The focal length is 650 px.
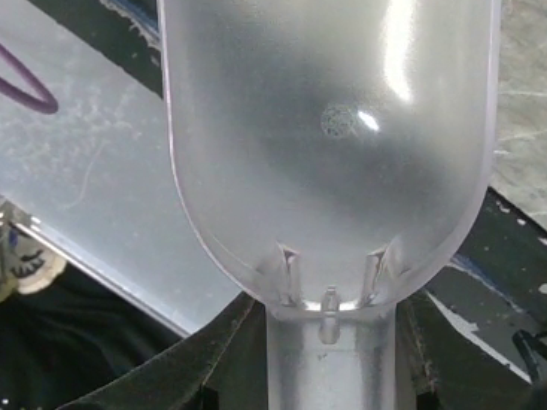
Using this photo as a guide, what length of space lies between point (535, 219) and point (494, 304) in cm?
9.0

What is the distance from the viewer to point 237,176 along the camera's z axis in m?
0.117

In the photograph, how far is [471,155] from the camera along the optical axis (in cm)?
11.4

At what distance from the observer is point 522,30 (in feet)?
0.797

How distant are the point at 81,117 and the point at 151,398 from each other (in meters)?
0.439

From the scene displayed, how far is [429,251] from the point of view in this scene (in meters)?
0.116

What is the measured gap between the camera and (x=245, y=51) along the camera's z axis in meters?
0.113

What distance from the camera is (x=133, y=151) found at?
0.492 metres

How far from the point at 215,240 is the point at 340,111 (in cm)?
3.3

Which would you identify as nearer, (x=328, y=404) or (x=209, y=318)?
(x=328, y=404)

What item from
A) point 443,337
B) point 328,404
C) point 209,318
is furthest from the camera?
point 209,318

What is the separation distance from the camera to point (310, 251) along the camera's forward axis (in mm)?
116

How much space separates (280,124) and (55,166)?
52.1 cm

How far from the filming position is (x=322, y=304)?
117mm

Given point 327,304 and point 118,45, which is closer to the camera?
point 327,304

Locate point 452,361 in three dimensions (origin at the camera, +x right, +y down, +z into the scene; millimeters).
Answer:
(25, 22, 89)

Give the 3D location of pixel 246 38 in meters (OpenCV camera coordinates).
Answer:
(-0.004, -0.029, 0.113)

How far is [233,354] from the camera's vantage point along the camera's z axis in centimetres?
9.8

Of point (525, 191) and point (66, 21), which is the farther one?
point (66, 21)

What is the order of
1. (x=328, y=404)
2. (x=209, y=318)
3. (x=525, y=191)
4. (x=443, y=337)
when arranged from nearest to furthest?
(x=443, y=337) → (x=328, y=404) → (x=525, y=191) → (x=209, y=318)

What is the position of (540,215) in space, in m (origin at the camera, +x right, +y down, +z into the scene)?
(0.137, 0.005, 0.316)

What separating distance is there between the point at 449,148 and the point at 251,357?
0.049m
